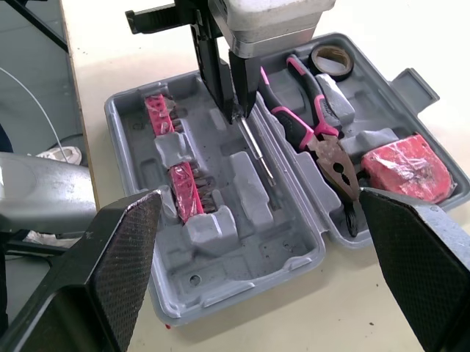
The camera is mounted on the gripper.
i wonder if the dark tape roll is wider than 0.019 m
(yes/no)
Yes
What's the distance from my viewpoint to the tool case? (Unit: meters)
0.205
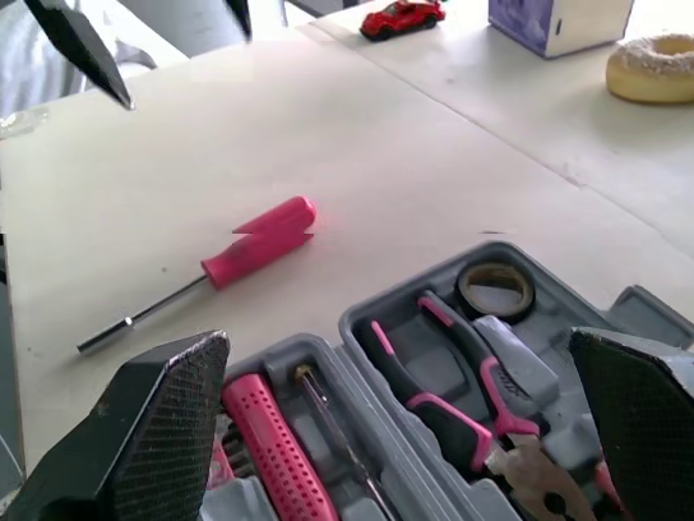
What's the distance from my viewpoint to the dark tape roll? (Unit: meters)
0.293
